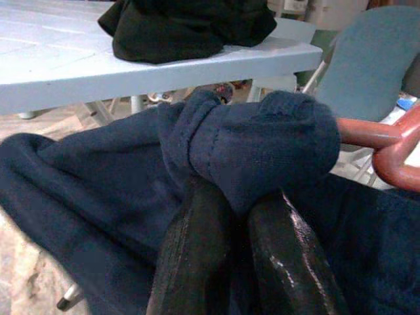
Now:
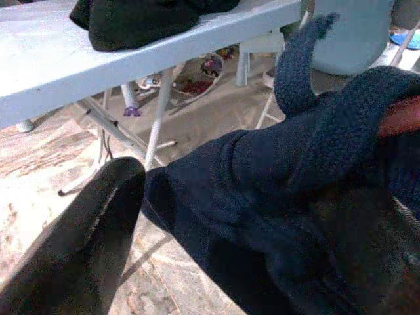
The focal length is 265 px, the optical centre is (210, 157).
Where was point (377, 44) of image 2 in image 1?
[384, 106]
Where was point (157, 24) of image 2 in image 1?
[181, 45]
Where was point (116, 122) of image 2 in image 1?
hidden
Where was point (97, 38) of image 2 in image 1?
[120, 46]
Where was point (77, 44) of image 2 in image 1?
[99, 48]
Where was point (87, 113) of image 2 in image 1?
[92, 115]
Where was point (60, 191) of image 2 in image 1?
hidden
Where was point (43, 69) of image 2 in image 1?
[60, 64]
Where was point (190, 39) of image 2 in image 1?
[210, 65]
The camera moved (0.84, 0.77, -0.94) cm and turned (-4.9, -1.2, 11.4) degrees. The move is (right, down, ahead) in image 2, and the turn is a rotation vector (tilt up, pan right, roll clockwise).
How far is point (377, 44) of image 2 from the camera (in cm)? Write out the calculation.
In image 1: (384, 106)
Lens distortion: small
Corrected for the turn = (384, 106) rotated by (4.9, 1.2, -11.4) degrees = (380, 46)
Parallax in x = 380 - 377 = 3 px, too small to triangulate
Depth ≈ 93.3 cm
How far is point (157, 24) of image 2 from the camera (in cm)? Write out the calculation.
In image 1: (181, 45)
Lens distortion: small
Corrected for the turn = (181, 45) rotated by (4.9, 1.2, -11.4) degrees = (161, 26)
Parallax in x = 161 - 157 = 4 px, too small to triangulate
Depth ≈ 45.0 cm
